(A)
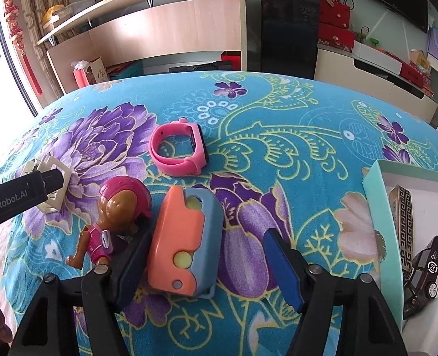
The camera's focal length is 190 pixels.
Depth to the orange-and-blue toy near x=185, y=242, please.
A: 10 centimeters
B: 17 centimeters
A: 10 centimeters
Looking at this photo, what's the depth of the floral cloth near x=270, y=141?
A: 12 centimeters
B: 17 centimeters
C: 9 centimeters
B: 17 centimeters
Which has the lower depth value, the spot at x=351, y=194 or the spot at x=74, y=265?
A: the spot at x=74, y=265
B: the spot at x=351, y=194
A: the spot at x=74, y=265
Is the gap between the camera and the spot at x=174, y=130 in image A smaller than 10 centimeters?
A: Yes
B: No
B: No
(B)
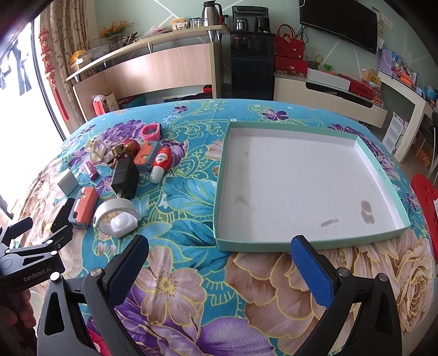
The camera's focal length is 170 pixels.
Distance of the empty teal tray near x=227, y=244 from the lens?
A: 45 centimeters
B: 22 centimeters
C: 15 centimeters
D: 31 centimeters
C: 15 centimeters
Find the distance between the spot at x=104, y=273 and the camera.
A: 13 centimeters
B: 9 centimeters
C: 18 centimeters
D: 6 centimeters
D: 6 centimeters
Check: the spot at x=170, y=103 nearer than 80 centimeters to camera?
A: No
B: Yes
B: Yes
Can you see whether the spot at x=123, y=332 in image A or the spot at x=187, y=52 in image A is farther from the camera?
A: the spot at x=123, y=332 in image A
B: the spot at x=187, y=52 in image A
B: the spot at x=187, y=52 in image A
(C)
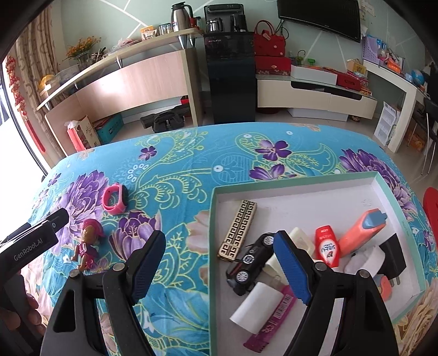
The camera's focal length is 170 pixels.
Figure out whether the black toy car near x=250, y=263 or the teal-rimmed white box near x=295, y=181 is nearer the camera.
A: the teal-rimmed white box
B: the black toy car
B: the black toy car
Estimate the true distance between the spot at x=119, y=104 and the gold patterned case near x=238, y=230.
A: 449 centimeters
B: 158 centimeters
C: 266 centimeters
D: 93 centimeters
B: 158 centimeters
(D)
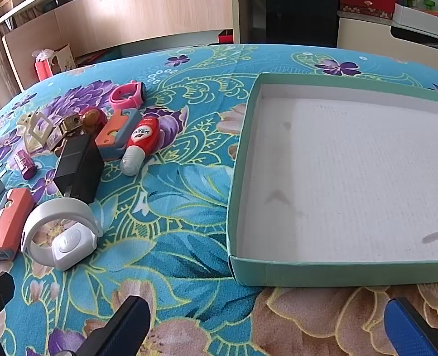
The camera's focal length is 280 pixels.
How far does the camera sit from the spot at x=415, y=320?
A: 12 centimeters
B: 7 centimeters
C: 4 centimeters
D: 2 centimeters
B: 7 centimeters
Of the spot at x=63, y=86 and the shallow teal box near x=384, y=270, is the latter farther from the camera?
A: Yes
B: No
B: No
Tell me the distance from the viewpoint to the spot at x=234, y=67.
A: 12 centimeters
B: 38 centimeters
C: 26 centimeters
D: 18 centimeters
B: 38 centimeters
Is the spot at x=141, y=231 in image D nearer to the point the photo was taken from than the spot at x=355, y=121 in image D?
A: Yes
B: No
A: Yes
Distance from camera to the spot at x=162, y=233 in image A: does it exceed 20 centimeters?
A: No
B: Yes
A: No
